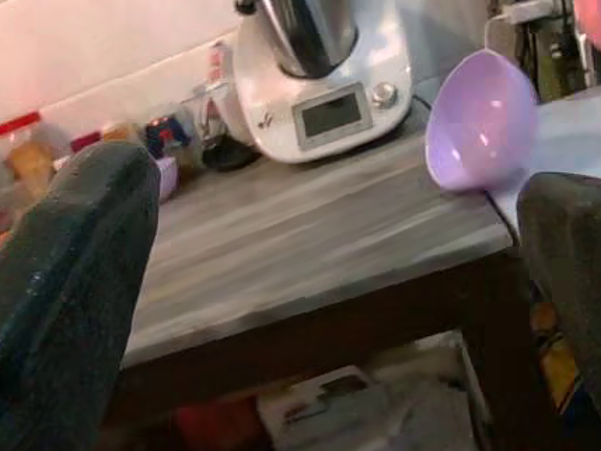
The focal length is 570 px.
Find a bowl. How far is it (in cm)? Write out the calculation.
Position in the image: (484, 116)
Opposite edges: (481, 51), (481, 188)
Span in pixels = 188 - 51 = 137 px
Physical span: about 13.5 cm
Depth = focal length * physical span / span in pixels = 570 * 13.5 / 137 = 56.2 cm
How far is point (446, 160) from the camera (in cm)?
58.6
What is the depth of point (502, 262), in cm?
48.2
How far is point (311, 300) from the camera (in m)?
0.497
